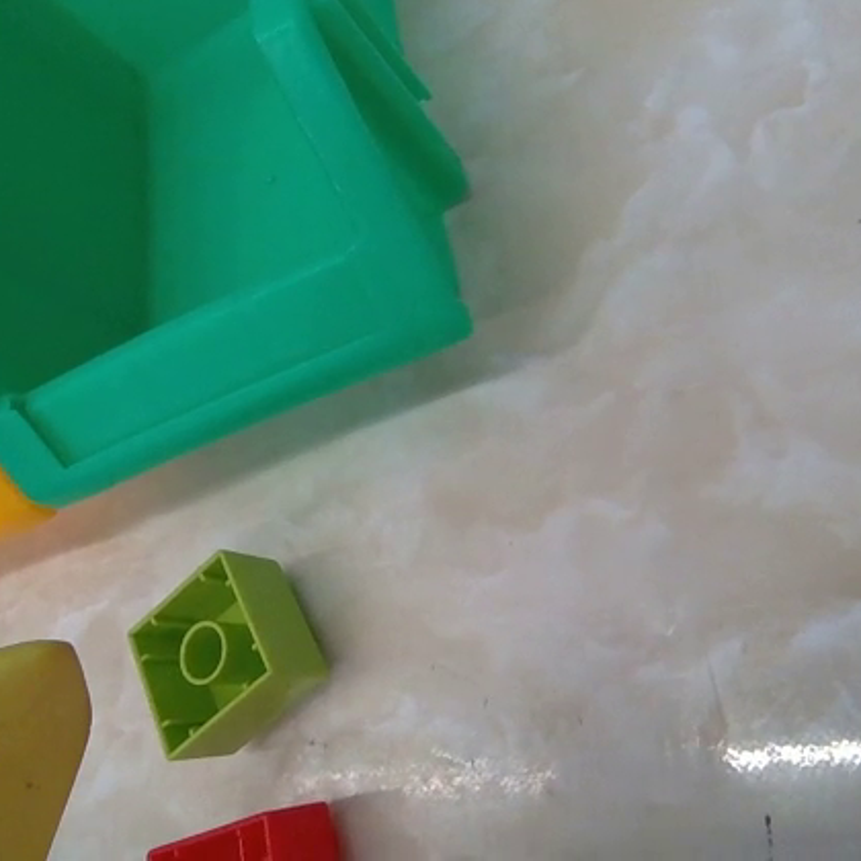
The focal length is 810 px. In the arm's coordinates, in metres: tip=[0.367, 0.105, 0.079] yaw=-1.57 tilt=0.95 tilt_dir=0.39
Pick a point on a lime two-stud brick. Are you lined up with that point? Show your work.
Lime two-stud brick: at (228, 654)
Where the gripper would land if lowered vertically: (656, 696)
Gap right in the image: about -0.085 m
Gap up in the image: about 0.009 m
Image right, in the arm's axes = (cos(yaw), sin(yaw)) = (cos(-1.57), sin(-1.57)) = (0.001, -1.000)
Image up, in the arm's axes = (-sin(yaw), cos(yaw)) = (1.000, 0.001)
Move = gap right * image right + gap up * image up = -0.085 * (0.001, -1.000) + 0.009 * (1.000, 0.001) = (0.009, 0.085) m
Goal = tip + move = (0.367, 0.105) + (0.009, 0.085) = (0.376, 0.190) m
Distance to move = sqrt(0.009^2 + 0.085^2) = 0.085 m
Lined up (within 0.02 m)? 0.085 >= 0.02, so no
